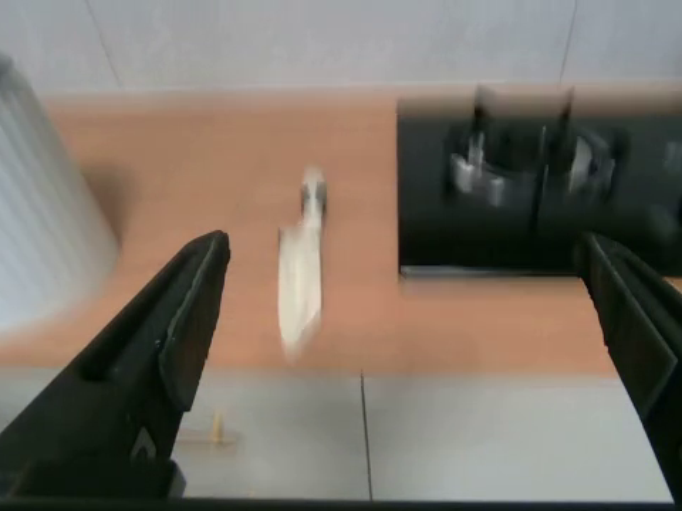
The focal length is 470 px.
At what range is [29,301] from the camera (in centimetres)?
42.5

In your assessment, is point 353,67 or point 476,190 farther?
point 353,67

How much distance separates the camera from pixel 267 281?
473 mm

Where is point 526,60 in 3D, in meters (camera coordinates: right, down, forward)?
(0.326, -0.344, 0.791)

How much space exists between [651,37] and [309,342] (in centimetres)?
79.0

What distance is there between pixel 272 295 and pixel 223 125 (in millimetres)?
400

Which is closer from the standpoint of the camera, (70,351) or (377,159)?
(70,351)

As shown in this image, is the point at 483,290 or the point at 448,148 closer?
the point at 483,290

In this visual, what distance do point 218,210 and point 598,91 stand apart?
2.106ft

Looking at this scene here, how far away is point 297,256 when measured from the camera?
478 mm

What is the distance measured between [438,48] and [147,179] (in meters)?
0.521

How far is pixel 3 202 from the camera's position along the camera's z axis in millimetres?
377

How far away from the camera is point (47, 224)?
413 mm

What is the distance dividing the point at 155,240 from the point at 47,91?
56.8cm

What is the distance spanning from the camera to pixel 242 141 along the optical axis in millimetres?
704

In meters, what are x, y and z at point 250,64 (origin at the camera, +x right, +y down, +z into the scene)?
(-0.159, -0.340, 0.831)

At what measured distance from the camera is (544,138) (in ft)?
2.061

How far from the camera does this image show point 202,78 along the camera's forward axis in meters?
0.854

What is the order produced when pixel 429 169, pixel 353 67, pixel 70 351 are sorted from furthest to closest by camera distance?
1. pixel 353 67
2. pixel 429 169
3. pixel 70 351

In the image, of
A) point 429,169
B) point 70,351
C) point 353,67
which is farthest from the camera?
point 353,67

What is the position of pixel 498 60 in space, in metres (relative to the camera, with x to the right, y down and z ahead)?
(0.276, -0.344, 0.794)

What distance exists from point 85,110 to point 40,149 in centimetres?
51.0

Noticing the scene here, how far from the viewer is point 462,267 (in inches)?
18.37
